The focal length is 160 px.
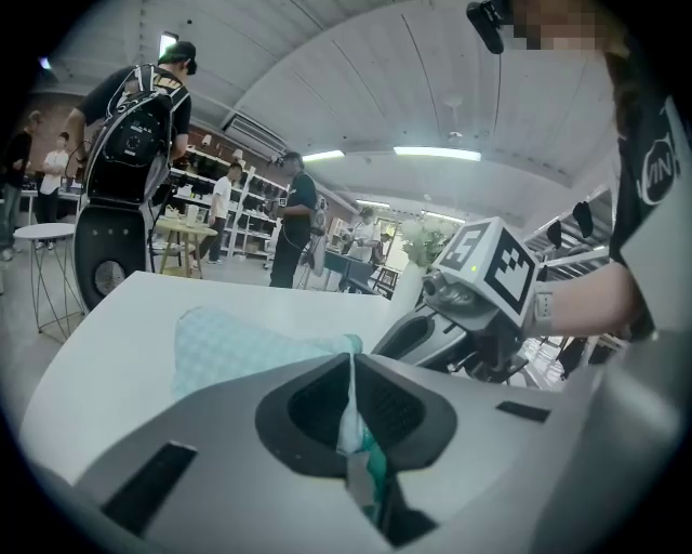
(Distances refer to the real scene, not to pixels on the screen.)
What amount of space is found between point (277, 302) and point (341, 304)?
7.20 inches

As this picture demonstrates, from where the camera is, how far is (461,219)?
3.674 metres

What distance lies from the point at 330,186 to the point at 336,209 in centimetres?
76.0

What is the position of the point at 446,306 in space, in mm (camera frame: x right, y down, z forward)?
(93, 29, 143)

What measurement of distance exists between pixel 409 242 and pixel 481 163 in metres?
2.936

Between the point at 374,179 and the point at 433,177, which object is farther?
the point at 374,179

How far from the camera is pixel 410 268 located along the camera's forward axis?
1.479ft

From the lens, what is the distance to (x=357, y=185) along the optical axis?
4.576 meters

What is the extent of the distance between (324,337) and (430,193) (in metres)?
4.456

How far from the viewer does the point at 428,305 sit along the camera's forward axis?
17.5cm

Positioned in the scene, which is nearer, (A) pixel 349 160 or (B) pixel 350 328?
(B) pixel 350 328

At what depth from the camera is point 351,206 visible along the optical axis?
479.8cm

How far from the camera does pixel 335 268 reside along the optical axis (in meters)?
2.161

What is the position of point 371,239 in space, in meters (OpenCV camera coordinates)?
(0.326, -0.554, 2.422)

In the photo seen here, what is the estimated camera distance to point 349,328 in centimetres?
34.5

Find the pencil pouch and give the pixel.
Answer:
(231, 345)

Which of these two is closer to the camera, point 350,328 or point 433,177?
point 350,328

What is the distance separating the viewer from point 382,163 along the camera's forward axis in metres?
3.067
